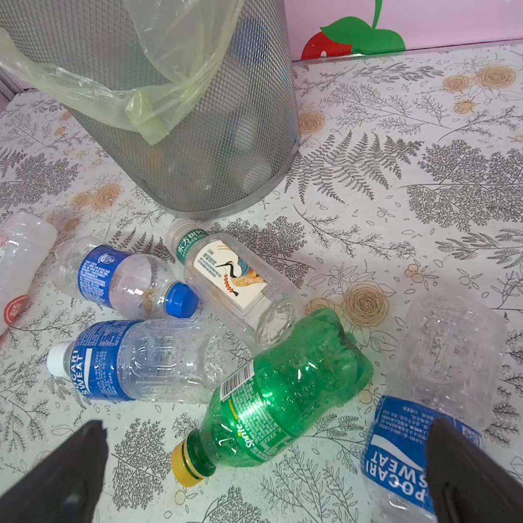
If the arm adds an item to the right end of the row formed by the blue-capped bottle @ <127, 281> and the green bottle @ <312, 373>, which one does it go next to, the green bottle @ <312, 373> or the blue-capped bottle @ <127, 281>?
the green bottle
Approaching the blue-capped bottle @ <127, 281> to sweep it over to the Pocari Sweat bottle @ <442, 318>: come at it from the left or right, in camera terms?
left
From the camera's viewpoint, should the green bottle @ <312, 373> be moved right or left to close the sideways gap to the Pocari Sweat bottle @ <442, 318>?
right
